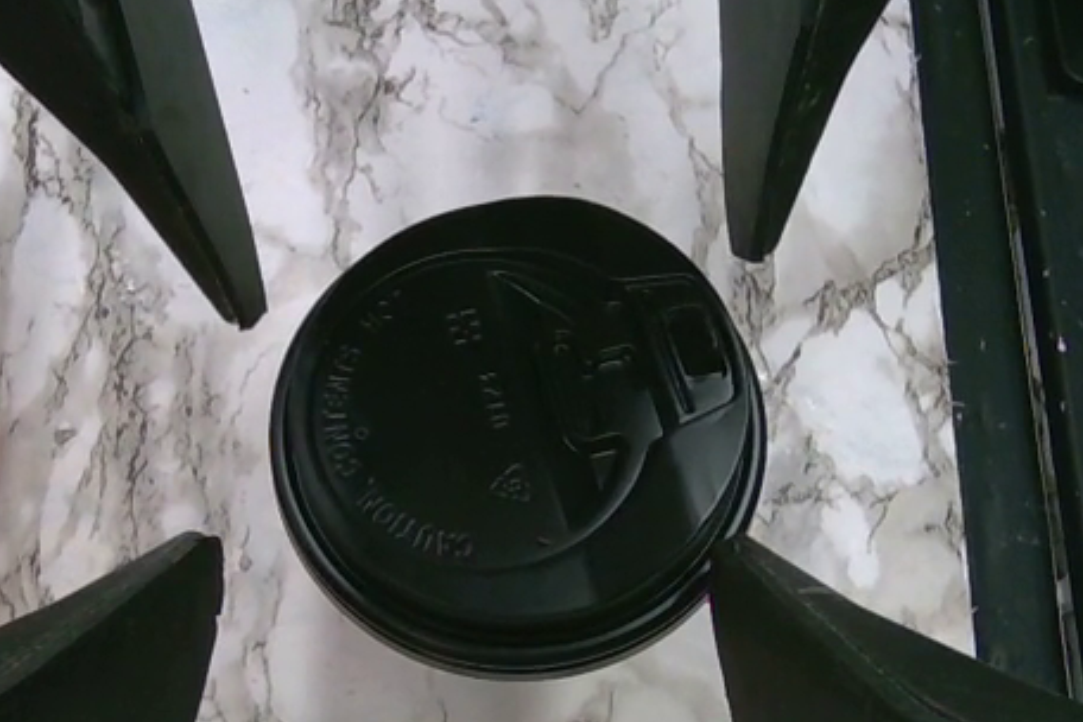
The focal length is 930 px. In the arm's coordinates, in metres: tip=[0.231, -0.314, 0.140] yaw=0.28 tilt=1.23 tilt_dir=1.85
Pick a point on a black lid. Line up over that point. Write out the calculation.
Black lid: at (521, 431)
Spot straight below the gripper: (462, 560)
Error right in the image ≈ 0.010 m
Error up in the image ≈ 0.022 m
Image right, in the arm's axes = (cos(yaw), sin(yaw)) = (cos(0.28), sin(0.28)) = (0.961, 0.276)
Image up, in the arm's axes = (-sin(yaw), cos(yaw)) = (-0.276, 0.961)
Move = error right * image right + error up * image up = 0.010 * (0.961, 0.276) + 0.022 * (-0.276, 0.961) = (0.004, 0.024) m
Goal = tip + move = (0.231, -0.314) + (0.004, 0.024) = (0.235, -0.290) m
Distance to move = sqrt(0.004^2 + 0.024^2) = 0.024 m
Lined up before the move (within 0.02 m)? 0.024 >= 0.02, so no
